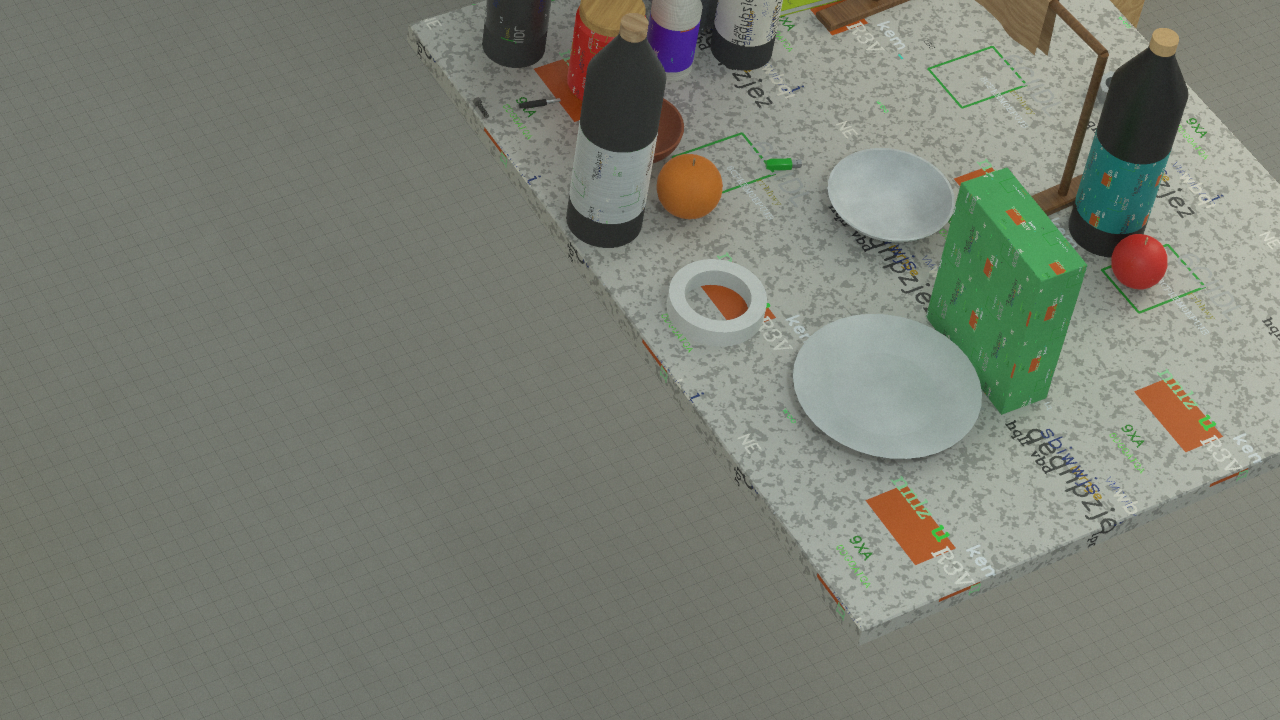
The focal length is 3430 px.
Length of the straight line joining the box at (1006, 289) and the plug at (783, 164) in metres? ~0.41 metres
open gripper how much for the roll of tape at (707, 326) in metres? ~0.11 metres
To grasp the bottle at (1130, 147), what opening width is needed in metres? ~0.09 metres
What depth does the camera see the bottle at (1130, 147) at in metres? ~3.86 metres
